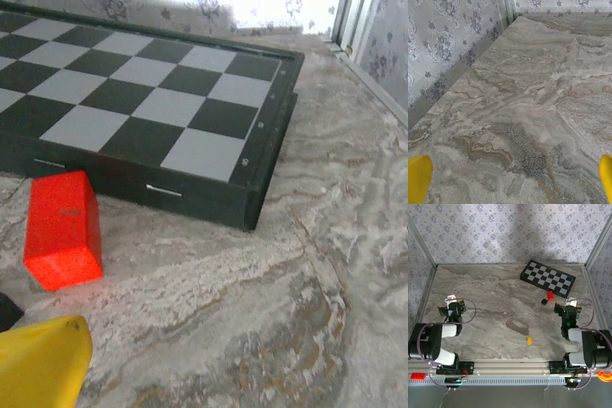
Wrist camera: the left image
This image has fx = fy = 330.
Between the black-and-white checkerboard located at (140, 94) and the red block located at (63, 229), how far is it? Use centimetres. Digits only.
11.7

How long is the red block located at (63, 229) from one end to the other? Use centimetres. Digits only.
6.5

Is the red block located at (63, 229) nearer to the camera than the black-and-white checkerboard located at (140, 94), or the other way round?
red block

